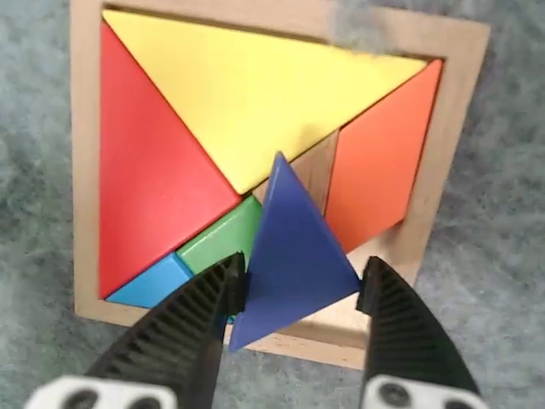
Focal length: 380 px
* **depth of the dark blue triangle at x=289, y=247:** 11 cm
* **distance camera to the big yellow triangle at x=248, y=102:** 12 cm
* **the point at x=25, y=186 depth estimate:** 14 cm
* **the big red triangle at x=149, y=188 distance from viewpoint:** 13 cm
